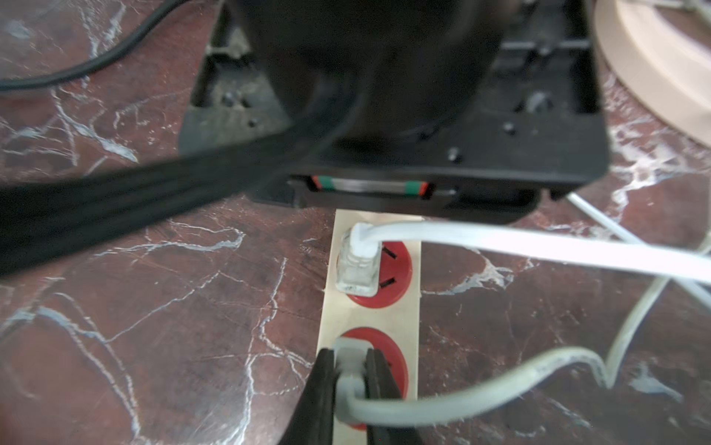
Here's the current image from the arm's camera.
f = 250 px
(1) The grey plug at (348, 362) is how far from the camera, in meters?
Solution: 0.085 m.
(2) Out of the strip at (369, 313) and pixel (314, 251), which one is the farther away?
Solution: Pixel (314, 251).
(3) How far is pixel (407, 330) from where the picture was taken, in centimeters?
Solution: 12.0 cm.
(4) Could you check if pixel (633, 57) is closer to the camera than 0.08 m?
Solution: Nope.
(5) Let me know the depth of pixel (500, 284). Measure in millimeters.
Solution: 150 mm.
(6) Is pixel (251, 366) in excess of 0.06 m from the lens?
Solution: Yep.
